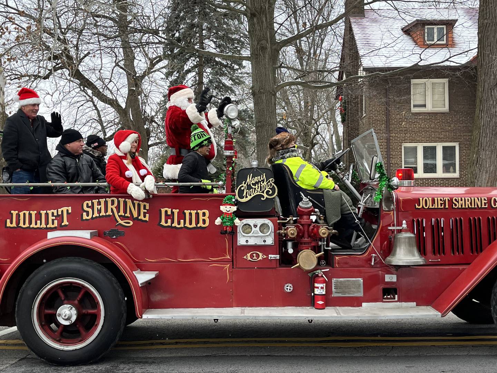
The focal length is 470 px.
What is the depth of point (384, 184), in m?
4.35
